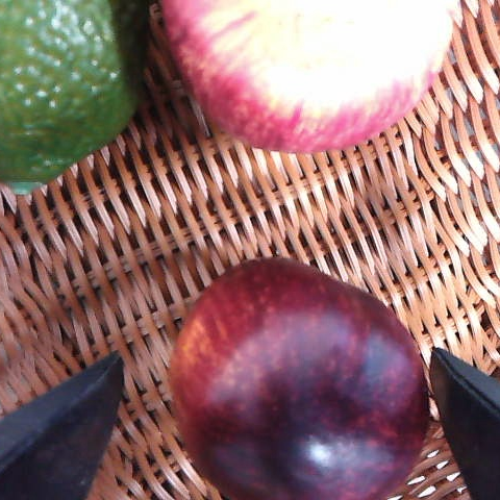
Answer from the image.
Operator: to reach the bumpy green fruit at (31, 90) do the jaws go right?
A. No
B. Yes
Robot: A
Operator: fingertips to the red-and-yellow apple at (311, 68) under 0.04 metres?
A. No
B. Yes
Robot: A
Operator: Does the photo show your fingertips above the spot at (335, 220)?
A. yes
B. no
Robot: B
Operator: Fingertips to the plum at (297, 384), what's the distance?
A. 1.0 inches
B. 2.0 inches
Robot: A
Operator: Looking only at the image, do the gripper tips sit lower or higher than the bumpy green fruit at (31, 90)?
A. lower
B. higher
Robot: A
